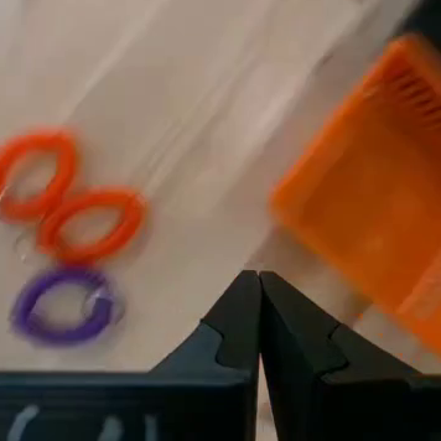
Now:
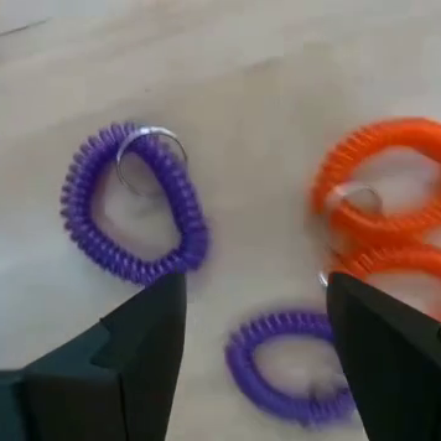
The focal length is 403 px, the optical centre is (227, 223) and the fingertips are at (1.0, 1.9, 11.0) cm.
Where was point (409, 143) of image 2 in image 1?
[38, 147]
